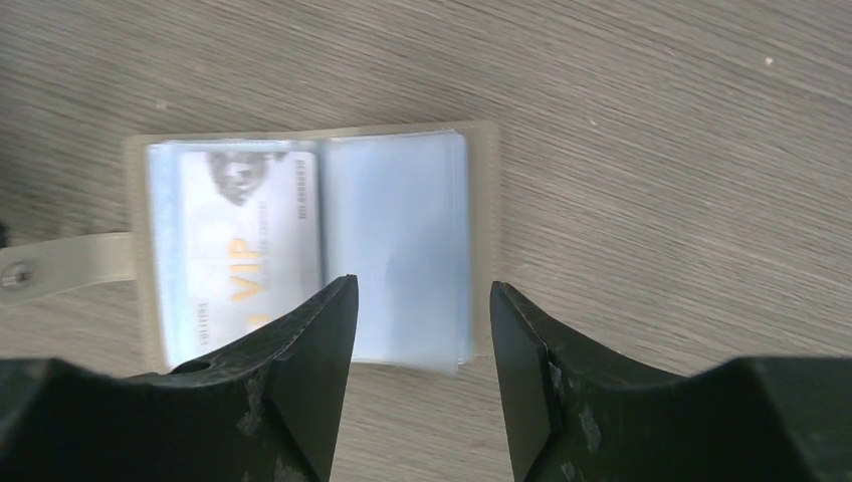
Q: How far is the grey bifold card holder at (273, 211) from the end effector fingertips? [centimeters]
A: 7.7 cm
